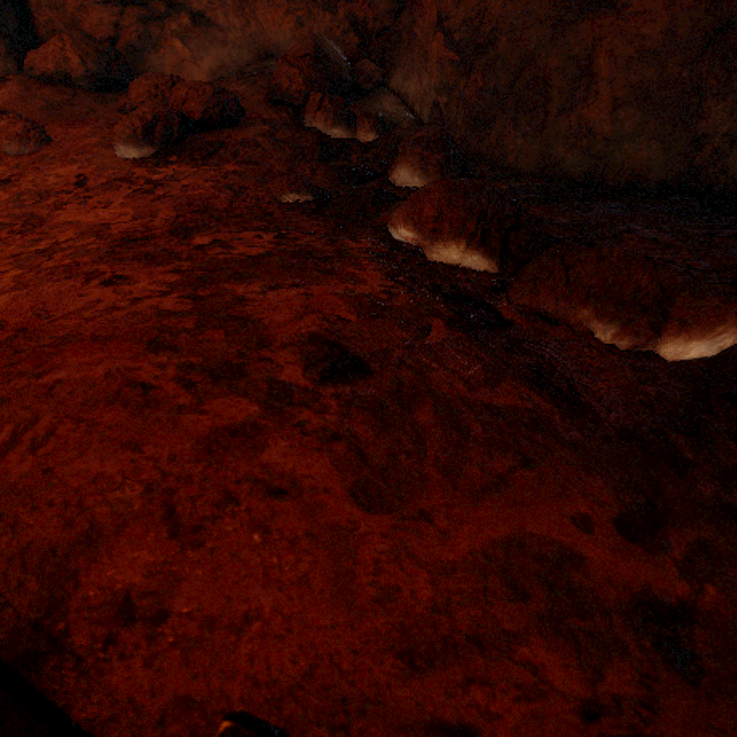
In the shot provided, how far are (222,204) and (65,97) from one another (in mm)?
1630

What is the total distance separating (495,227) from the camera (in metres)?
1.24

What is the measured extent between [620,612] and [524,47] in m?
1.97

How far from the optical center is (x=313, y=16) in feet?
8.57

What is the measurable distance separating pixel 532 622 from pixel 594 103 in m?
1.88

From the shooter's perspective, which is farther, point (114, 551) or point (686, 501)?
point (686, 501)

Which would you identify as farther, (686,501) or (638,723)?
(686,501)

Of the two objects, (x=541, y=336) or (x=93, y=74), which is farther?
(x=93, y=74)

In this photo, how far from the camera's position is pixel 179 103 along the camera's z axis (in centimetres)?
215

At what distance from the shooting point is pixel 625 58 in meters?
1.76

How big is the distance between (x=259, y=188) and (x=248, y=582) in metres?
1.54

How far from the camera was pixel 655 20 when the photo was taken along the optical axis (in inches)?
66.7

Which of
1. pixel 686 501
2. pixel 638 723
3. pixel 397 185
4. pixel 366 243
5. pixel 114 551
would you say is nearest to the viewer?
pixel 638 723

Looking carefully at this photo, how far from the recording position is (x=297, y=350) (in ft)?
2.73

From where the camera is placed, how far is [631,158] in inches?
71.2

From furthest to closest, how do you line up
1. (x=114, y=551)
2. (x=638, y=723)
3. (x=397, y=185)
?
1. (x=397, y=185)
2. (x=114, y=551)
3. (x=638, y=723)

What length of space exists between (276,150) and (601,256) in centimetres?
144

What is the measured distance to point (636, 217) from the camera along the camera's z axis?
159 centimetres

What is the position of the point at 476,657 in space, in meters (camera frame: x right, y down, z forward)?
(0.10, 0.28, 0.47)

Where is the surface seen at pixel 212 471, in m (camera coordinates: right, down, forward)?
(-0.19, 0.13, 0.63)

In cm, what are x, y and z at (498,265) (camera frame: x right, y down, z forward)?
(31, -24, 124)

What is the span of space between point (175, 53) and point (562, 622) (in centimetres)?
338

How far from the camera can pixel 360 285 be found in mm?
1114
